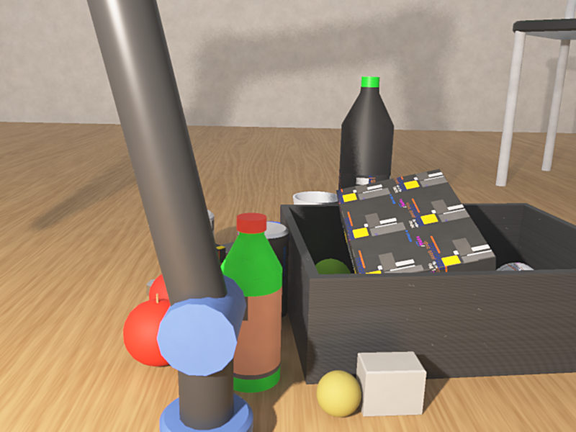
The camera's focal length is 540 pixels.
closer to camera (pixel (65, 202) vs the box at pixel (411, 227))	The box at pixel (411, 227).
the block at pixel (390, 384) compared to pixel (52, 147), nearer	The block at pixel (390, 384).
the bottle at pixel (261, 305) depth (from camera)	52.8 cm.
